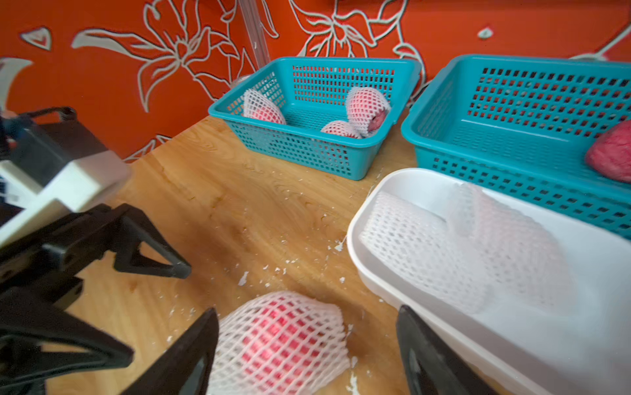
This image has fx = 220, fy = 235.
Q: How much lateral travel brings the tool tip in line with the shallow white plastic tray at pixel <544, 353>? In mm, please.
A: Just about 220 millimeters to the right.
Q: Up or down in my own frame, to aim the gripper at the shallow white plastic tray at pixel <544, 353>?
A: The gripper should go down.
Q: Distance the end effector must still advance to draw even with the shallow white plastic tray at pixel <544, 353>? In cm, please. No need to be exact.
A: Something like 6 centimeters.
